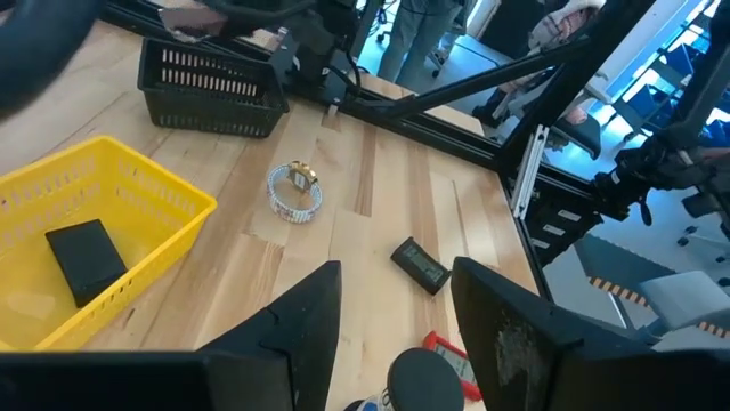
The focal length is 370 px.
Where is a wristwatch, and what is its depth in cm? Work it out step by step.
Pixel: (294, 171)
Endpoints: (269, 202), (319, 185)
Size in pixels = √((319 - 269)² + (202 - 185)²) = 53 px
Real size ≈ 5.7 cm
Distance from the camera = focal length × real size / size in pixels = 370 × 5.7 / 53 = 39.8 cm
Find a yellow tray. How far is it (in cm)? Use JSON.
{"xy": [97, 182], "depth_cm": 30.6}
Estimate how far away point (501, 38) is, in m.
3.503
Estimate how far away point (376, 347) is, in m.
0.328
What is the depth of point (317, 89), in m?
0.563
